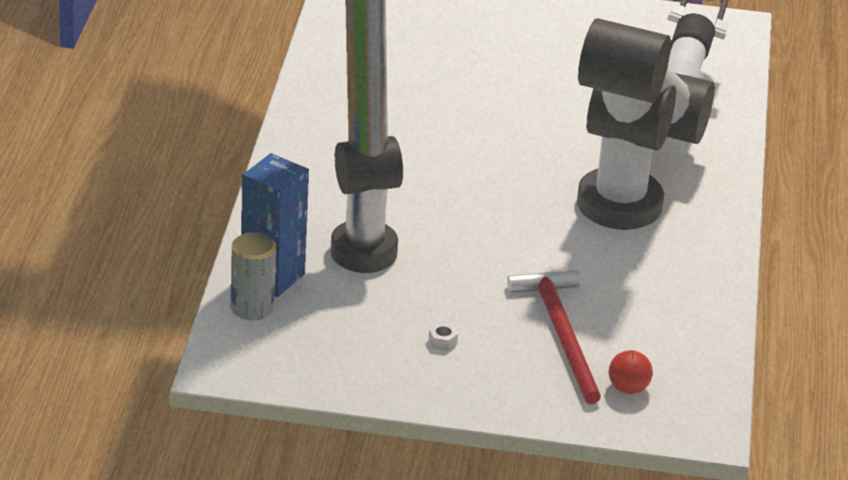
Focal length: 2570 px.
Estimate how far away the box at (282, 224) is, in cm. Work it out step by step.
Physical span ≈ 9.9 cm
Opposite edges: (241, 223), (306, 226)
Span in pixels = √((306 - 241)² + (226 - 223)²) = 65 px
Depth = focal length × physical span / span in pixels = 2570 × 9.9 / 65 = 391.4 cm
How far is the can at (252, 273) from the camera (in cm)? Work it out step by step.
Physical span ≈ 13.4 cm
Opposite edges: (252, 320), (253, 232)
Span in pixels = √((253 - 252)² + (320 - 232)²) = 88 px
Depth = focal length × physical span / span in pixels = 2570 × 13.4 / 88 = 391.3 cm
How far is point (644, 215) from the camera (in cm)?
410.5
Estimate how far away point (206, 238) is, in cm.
556.8
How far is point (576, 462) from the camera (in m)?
5.035
